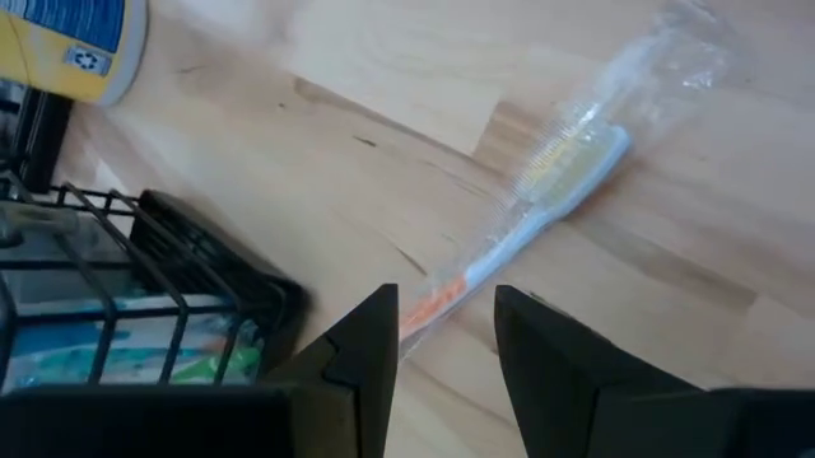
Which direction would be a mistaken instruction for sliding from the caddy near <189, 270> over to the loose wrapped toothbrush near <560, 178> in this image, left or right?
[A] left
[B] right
A
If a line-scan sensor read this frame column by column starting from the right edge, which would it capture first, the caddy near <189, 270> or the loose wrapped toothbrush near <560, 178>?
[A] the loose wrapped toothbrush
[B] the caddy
A
